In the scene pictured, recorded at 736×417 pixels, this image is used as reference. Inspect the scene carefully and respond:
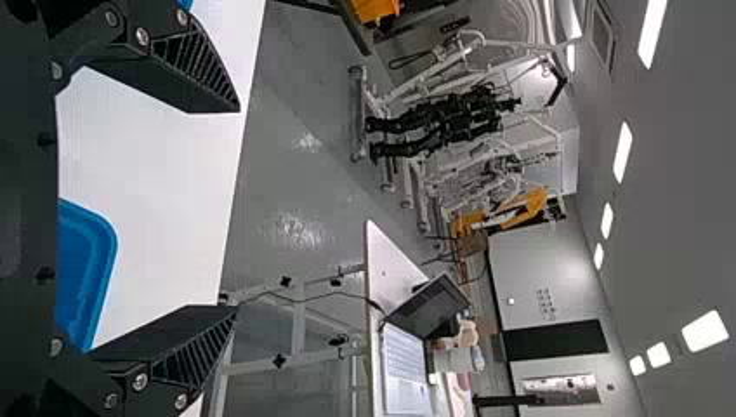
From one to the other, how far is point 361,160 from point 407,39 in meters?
2.664

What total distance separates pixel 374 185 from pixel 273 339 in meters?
1.974

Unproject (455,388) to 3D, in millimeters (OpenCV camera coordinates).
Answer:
(348, 773, 1596)

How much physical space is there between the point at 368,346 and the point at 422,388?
375 mm

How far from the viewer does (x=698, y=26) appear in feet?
9.222

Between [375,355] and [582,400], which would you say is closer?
[375,355]

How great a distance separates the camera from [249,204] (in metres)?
1.784

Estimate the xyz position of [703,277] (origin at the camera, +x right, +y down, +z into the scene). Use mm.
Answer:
(3291, 702, 3728)

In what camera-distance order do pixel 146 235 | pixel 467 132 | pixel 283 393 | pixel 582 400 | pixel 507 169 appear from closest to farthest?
1. pixel 146 235
2. pixel 283 393
3. pixel 467 132
4. pixel 507 169
5. pixel 582 400

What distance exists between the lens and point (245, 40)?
2.247ft

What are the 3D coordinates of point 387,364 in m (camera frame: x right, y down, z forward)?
(0.039, 0.435, 1.040)

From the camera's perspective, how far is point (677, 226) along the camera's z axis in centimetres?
401.4

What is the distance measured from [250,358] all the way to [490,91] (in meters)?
2.538

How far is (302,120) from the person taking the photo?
8.153 ft

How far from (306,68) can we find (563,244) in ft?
24.695

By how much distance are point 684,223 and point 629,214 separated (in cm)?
175.4

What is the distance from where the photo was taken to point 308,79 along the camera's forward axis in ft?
8.811

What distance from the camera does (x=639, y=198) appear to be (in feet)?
16.190

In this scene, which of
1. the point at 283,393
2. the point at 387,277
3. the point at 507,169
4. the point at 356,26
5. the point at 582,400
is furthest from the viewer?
the point at 582,400

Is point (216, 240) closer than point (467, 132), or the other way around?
point (216, 240)

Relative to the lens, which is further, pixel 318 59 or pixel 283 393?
pixel 318 59

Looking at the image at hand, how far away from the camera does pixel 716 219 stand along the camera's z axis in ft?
10.620

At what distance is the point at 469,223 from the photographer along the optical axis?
21.562ft
